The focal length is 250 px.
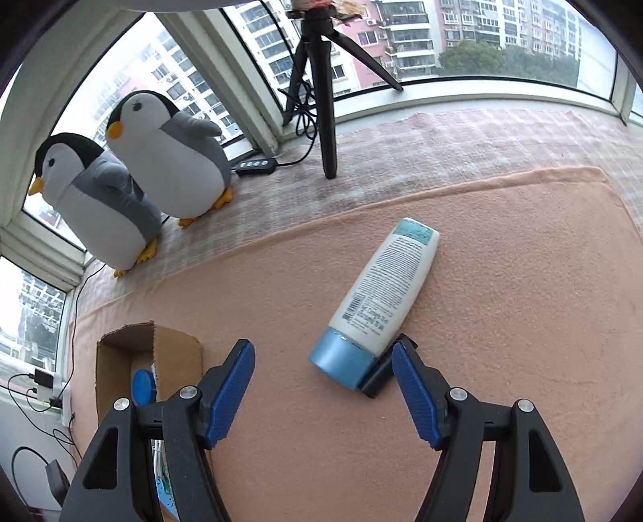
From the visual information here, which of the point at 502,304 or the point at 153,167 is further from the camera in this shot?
the point at 153,167

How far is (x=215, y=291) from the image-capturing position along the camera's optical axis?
25.7cm

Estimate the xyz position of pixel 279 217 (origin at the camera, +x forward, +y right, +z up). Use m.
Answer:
(0.269, -0.048, 0.069)

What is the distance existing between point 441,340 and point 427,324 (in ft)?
0.054

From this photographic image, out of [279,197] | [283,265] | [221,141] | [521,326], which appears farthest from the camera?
[221,141]

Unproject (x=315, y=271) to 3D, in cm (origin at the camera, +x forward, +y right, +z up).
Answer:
(22.5, -0.6, 0.7)

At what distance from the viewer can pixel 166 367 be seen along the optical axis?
0.571ft

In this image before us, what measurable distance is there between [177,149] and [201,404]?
280 millimetres

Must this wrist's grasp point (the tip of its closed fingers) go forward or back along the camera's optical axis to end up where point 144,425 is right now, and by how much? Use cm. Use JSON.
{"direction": "back", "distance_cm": 7.3}

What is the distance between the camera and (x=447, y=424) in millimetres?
62

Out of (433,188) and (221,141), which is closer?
(433,188)

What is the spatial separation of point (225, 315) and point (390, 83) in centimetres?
36.4

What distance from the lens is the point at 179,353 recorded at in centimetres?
19.6

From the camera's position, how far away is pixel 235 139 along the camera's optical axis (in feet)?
1.108

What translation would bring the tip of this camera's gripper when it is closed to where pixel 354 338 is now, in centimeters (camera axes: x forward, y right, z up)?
(3.4, 2.0, -0.3)

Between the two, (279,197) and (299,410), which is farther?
(279,197)

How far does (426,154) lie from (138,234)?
1.381ft

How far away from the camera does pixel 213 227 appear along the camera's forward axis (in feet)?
1.000

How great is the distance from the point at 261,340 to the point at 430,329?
0.475 feet

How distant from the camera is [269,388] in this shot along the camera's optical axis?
0.644 ft

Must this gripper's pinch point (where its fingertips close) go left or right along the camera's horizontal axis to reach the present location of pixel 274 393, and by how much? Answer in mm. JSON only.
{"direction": "left", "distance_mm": 42}

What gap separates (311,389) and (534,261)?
0.223 m

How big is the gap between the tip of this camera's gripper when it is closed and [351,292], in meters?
0.062

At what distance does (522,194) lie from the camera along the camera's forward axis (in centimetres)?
18.2

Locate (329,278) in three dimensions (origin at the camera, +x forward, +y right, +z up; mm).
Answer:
(218, 6, 0)

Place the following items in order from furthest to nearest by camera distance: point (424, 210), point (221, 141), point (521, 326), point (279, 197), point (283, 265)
point (221, 141)
point (279, 197)
point (283, 265)
point (424, 210)
point (521, 326)

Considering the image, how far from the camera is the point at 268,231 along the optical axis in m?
0.266
